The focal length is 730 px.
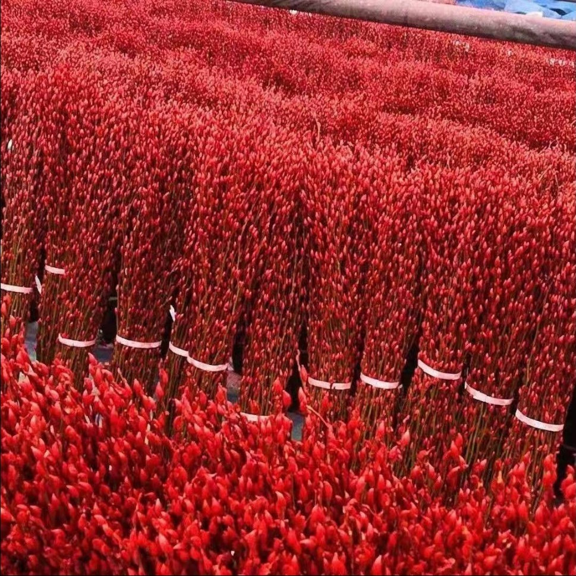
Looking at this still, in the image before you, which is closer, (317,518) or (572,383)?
(317,518)

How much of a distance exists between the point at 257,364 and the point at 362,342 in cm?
43

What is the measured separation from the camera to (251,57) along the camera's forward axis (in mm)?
5672

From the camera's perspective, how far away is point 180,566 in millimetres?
1481

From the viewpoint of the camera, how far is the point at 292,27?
8.02m

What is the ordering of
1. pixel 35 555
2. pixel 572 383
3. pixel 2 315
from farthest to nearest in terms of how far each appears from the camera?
pixel 572 383 > pixel 2 315 > pixel 35 555

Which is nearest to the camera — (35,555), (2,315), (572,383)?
(35,555)

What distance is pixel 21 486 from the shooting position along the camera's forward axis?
1646 millimetres

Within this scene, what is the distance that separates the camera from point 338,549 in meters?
1.50

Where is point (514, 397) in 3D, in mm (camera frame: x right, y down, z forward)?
(895, 435, 2877)

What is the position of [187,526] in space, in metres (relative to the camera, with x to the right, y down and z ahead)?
(-0.21, 0.50, 1.52)

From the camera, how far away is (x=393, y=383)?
111 inches

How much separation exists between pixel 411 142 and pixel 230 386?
161 centimetres

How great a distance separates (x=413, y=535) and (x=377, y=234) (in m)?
1.35

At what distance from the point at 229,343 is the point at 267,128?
928mm

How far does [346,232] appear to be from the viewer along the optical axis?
2691mm

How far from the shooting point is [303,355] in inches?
142

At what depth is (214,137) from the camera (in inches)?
110

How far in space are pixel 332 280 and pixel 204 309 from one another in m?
0.51

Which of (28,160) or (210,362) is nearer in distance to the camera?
(28,160)

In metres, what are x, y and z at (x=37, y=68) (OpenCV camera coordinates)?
(-1.23, -1.08, 3.58)

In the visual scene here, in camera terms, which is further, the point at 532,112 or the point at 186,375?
the point at 532,112

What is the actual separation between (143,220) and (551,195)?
69.7 inches
